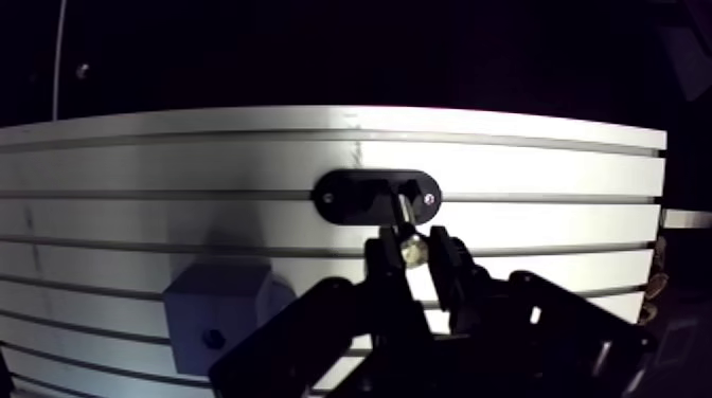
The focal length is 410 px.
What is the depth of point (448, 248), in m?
0.155
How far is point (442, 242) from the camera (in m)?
0.159
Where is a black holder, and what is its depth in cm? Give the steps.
Pixel: (356, 198)
Edges: (309, 197), (442, 197)
Size in the image = 442 − 309 = 133 px
True size ≈ 10.7 cm
Distance from the camera = focal length × true size ÷ size in the image = 410 × 10.7 ÷ 133 = 33.0 cm
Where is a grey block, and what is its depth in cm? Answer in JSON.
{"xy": [216, 303], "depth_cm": 28.0}
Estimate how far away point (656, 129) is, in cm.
32.2
